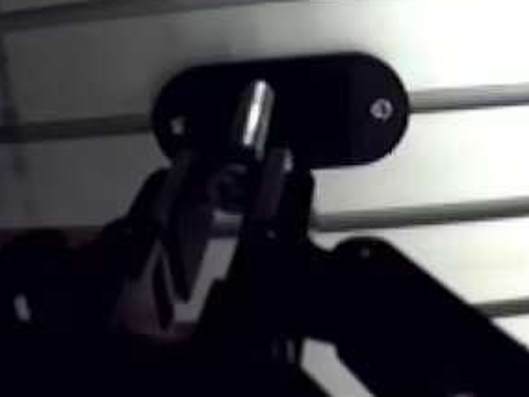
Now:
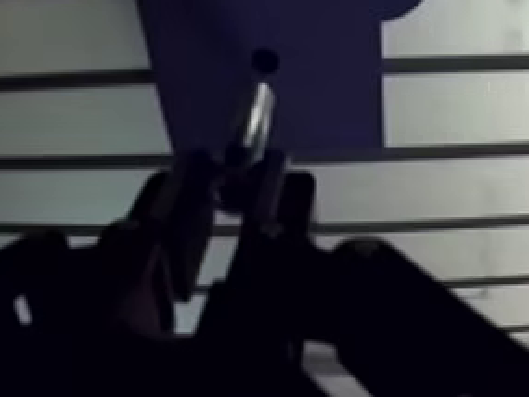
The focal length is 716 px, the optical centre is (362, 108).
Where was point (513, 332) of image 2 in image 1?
out of view
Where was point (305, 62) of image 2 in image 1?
out of view
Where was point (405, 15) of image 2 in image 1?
out of view
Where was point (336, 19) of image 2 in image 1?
out of view
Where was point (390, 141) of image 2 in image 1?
out of view
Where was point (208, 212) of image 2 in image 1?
on the gripper
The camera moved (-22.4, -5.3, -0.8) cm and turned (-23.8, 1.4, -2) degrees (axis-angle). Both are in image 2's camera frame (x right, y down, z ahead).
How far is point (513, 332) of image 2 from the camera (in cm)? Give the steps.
Match in image 1: out of view, so can't triangulate
Depth by eye ≈ 43.5 cm
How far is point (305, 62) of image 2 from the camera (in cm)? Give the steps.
Match in image 1: out of view, so can't triangulate
Depth by eye ≈ 22.2 cm
